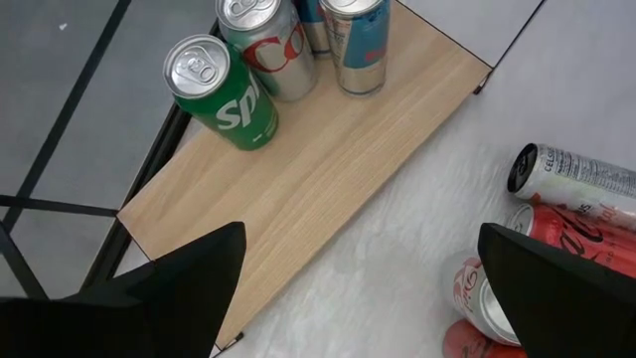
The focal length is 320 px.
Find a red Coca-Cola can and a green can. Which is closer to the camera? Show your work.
Red Coca-Cola can: pixel (586, 237), depth ≈ 27.4 cm
Green can: pixel (213, 84), depth ≈ 23.9 cm
Comparison: 23.9 < 27.4
Closer: green can
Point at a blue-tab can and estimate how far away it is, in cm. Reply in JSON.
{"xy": [356, 18], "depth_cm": 22.3}
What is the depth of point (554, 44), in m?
0.371
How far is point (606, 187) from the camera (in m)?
0.284
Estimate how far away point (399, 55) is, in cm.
34.8
